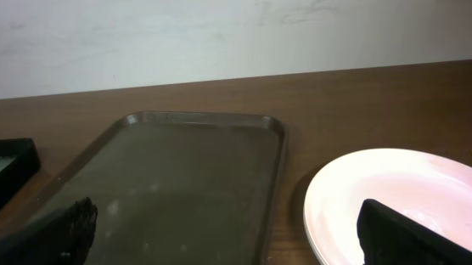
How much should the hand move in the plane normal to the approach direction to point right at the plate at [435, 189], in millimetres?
right by 223 and down by 125

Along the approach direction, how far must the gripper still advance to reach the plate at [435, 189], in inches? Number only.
6.2

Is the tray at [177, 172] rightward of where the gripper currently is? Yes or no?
No.

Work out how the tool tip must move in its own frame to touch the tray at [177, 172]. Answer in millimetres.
left by 66, down by 160 and forward by 233

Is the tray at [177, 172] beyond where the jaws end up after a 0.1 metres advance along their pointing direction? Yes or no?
Yes.

